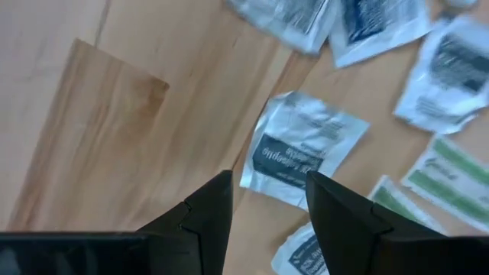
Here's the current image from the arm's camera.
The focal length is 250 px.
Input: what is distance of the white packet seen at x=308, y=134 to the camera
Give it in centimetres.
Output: That's 12.2 centimeters.
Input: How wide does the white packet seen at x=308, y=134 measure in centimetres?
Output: About 4.7 centimeters across.
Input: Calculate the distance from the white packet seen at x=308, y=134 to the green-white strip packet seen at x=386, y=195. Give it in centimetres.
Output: Straight line: 6.0 centimeters.
